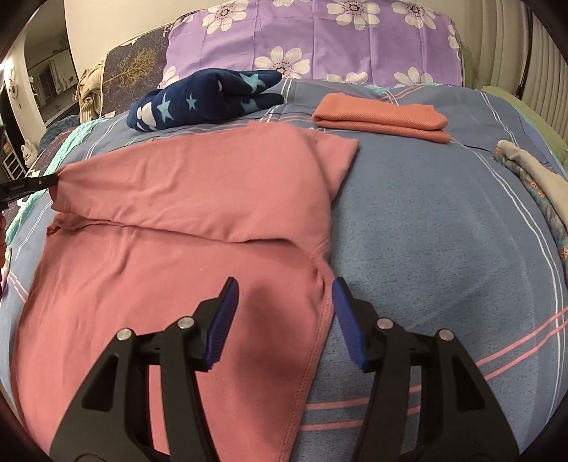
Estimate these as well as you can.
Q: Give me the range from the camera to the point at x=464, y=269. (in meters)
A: Around 0.119 m.
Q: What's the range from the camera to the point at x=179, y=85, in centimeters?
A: Around 29.1 cm.
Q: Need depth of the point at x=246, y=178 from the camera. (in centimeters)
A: Around 20.3 cm.
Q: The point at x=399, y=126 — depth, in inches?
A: Around 9.4 in.
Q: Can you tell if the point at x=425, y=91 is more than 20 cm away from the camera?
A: Yes.
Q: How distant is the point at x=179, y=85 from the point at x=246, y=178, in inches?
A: Around 10.3 in.
